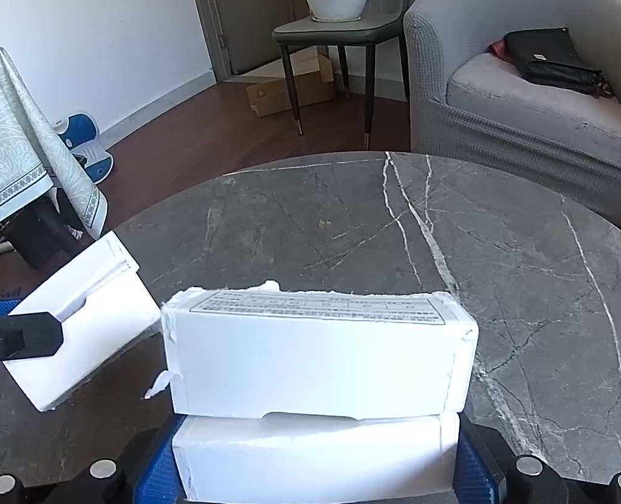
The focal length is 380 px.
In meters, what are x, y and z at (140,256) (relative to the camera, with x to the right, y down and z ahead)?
(-0.109, 0.001, 0.224)

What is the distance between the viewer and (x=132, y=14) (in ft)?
5.170

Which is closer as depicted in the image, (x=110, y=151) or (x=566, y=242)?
(x=566, y=242)

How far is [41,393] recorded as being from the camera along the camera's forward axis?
0.120 meters

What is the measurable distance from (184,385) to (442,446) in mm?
67

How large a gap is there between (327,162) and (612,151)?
2.538 feet

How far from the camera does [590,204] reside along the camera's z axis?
0.742 metres

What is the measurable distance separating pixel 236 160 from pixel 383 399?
137.4cm

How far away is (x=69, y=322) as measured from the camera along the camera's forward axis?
0.131m

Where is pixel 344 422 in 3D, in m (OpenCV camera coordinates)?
(0.008, 0.041, 0.085)

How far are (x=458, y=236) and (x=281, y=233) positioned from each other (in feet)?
0.331

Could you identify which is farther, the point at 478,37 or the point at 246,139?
the point at 246,139

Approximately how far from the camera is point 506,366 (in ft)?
0.459

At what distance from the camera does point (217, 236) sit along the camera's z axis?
0.225 metres

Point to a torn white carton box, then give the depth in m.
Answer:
[316, 363], 0.081 m

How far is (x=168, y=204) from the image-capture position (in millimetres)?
261

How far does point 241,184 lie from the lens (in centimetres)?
26.3

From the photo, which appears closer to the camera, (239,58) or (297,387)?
(297,387)
